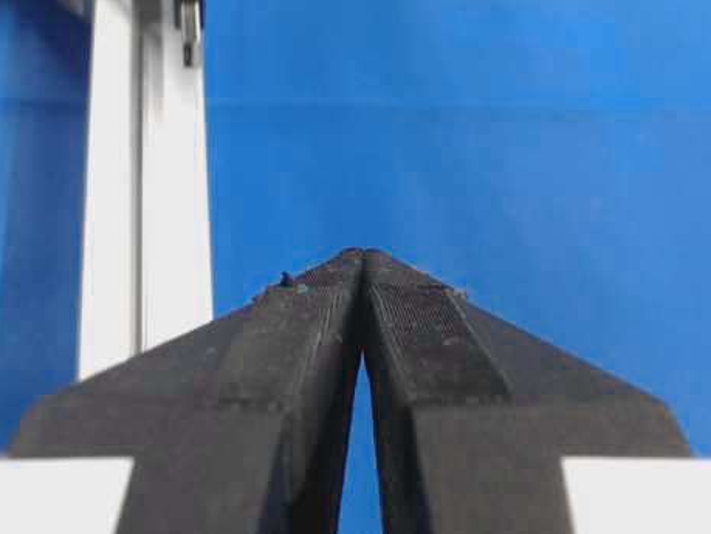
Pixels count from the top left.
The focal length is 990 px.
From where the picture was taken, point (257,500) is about 6.7 cm away.
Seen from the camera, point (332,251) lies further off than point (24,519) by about 20.6 cm.
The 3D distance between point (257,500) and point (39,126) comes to 23.5 cm.
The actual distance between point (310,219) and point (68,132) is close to 7.4 cm.
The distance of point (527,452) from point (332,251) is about 20.1 cm.
